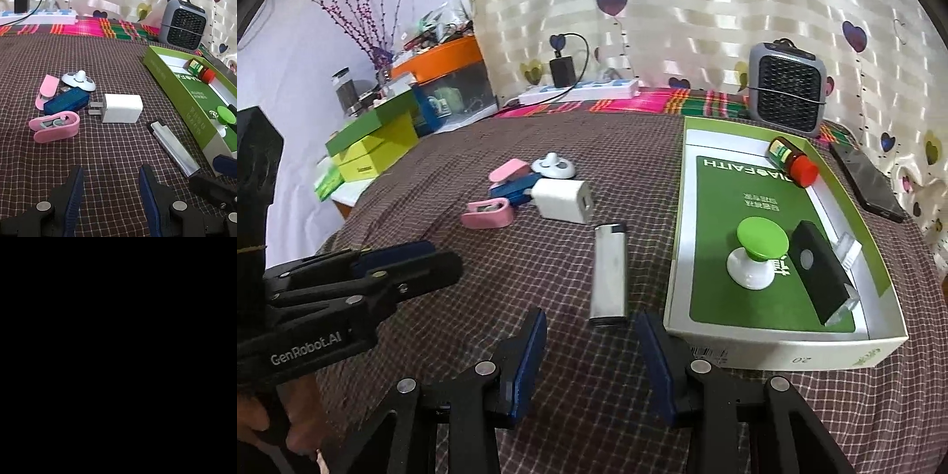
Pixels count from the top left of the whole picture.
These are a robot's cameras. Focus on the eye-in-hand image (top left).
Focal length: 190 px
Query: What's the minimum gripper opening that fits around the charger at (122, 108)? (Unit: mm) No need to be exact. Say it as you would aloud.
Result: thirty-one millimetres
Query: Camera-to-charger at (122, 108) range? (Unit: mm) No need to be exact. Say it as you would aloud.
Result: one hundred eighty-nine millimetres
